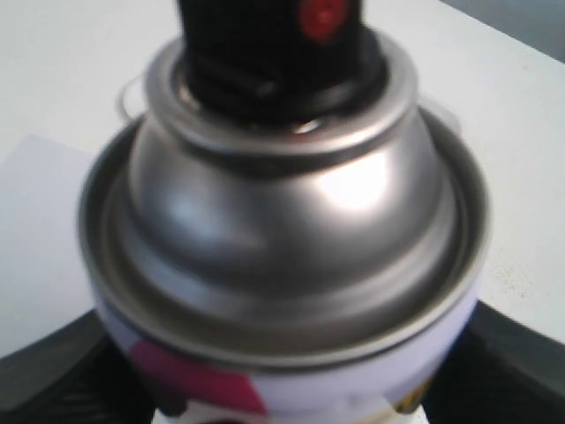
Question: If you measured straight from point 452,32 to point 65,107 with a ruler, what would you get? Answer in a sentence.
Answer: The distance is about 16.6 inches.

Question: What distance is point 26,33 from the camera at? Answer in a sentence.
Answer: It's about 16.4 inches away.

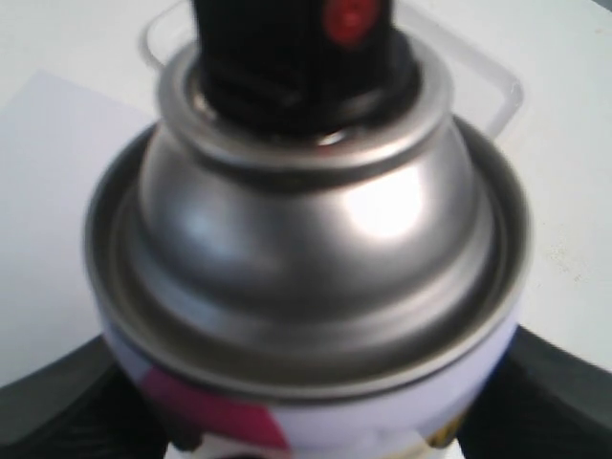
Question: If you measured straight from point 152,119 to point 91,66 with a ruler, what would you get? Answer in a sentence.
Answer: The distance is about 2.6 inches.

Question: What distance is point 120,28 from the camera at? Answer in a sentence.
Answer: It's about 14.8 inches away.

